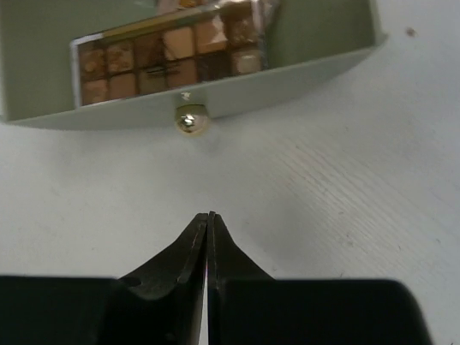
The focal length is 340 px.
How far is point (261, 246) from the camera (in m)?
0.248
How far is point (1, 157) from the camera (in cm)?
30.0
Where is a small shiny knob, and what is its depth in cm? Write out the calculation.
Position in the image: (192, 117)
Endpoints: (176, 119), (209, 119)
Size in the image = 209 − 176 = 33 px
Real size ≈ 2.1 cm
Depth = focal length × real size / size in the image = 340 × 2.1 / 33 = 21.6 cm
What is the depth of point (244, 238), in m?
0.250
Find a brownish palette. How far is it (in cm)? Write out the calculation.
Position in the image: (181, 49)
Endpoints: (74, 69), (262, 31)
Size in the image = √((262 − 74)² + (69 − 31)²) = 192 px
Real size ≈ 12.3 cm
Depth = focal length × real size / size in the image = 340 × 12.3 / 192 = 21.8 cm
